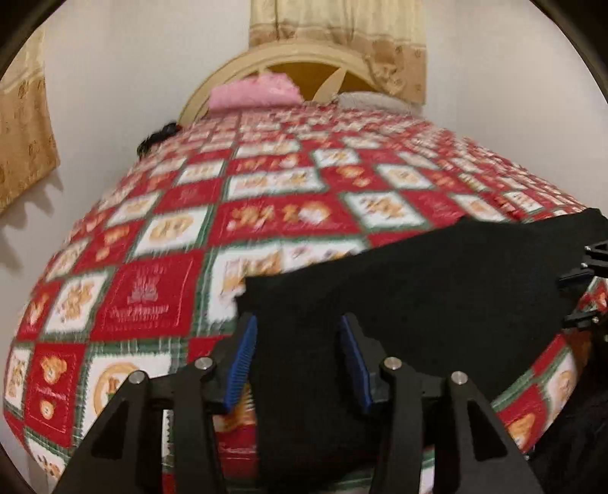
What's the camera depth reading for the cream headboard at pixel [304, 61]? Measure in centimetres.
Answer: 123 centimetres
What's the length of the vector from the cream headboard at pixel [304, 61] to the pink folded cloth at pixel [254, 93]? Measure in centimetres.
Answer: 58 centimetres
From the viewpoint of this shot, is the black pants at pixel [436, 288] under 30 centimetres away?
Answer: Yes
